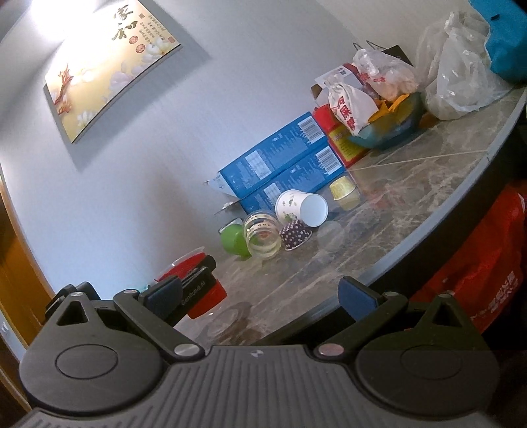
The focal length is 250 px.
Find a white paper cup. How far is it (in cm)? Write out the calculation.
Pixel: (293, 204)
Edge pixels: (301, 220), (303, 191)
Apparent span = √((303 − 301)² + (220 − 191)²) = 29 px
Real span ≈ 4.6 cm
Depth = focal length × real span / apparent span = 250 × 4.6 / 29 = 39.7 cm
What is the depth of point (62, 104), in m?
0.819
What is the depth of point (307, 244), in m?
0.335
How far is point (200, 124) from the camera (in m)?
0.892
